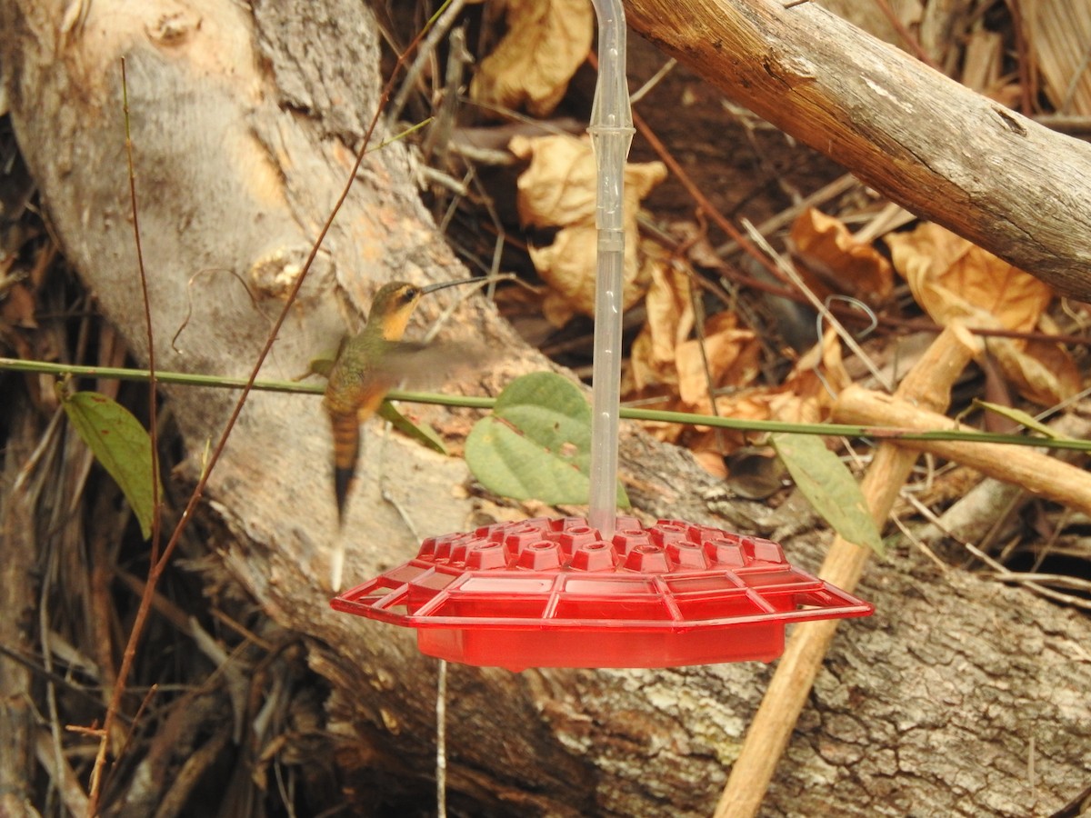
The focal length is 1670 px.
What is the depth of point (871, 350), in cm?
81.8
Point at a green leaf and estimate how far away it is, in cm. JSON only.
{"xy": [535, 442], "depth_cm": 56.2}
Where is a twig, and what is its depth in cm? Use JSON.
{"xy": [817, 304], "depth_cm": 76.0}
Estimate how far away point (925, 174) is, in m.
0.53
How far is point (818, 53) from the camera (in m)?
0.52
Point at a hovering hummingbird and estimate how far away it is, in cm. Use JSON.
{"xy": [370, 374], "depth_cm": 58.2}
